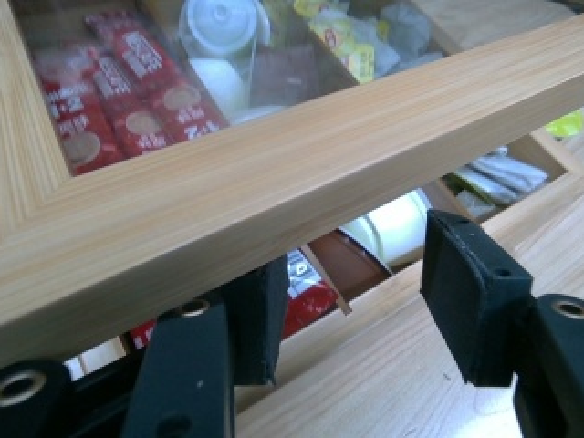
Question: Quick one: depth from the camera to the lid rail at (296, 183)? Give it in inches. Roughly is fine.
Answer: 3 inches.

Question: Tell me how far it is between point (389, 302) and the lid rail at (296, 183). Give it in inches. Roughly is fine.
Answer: 3 inches.

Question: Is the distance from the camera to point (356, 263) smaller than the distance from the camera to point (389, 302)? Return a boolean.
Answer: False

